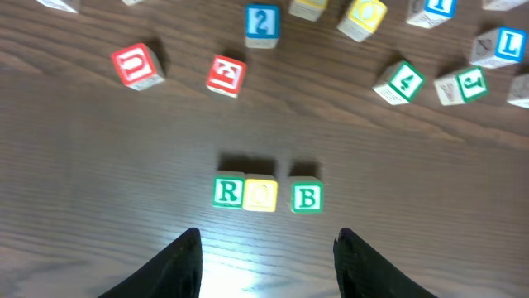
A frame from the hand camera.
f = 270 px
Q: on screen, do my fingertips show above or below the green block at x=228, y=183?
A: Below
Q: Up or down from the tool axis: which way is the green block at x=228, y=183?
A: down
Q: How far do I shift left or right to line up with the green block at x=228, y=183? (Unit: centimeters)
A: 3.5 to the left
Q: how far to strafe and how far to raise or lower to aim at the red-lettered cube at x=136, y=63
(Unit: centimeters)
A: 11.4 to the left, 3.7 up
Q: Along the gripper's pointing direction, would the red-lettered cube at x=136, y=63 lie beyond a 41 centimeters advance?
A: No
